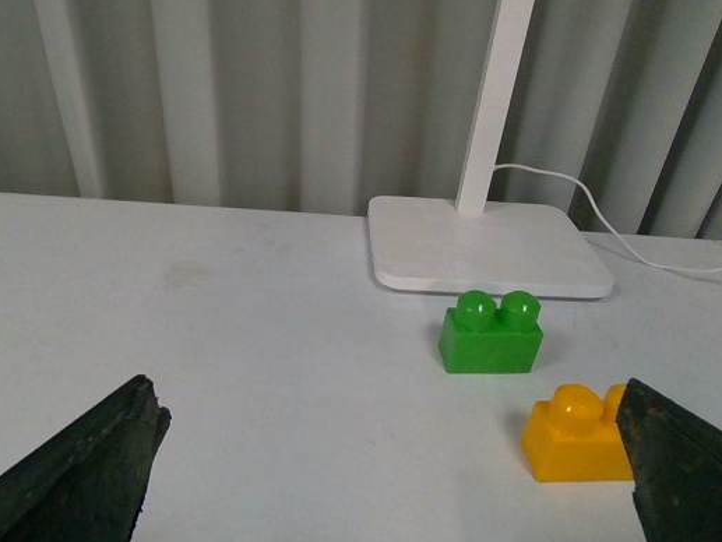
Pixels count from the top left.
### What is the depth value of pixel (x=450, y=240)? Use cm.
54.8

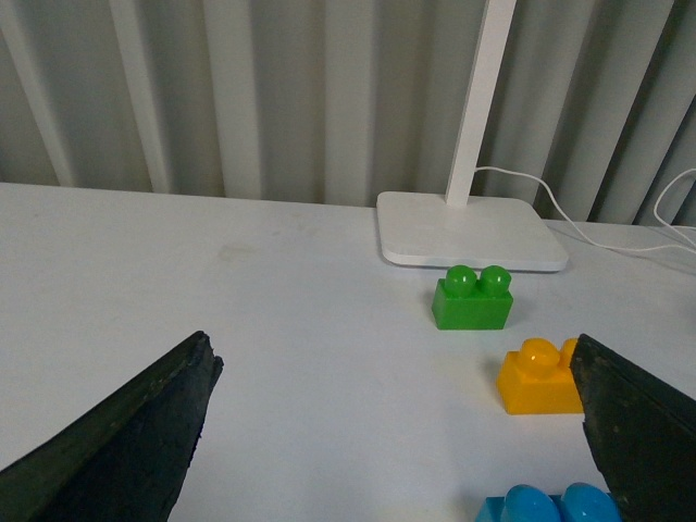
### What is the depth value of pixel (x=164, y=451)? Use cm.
7.9

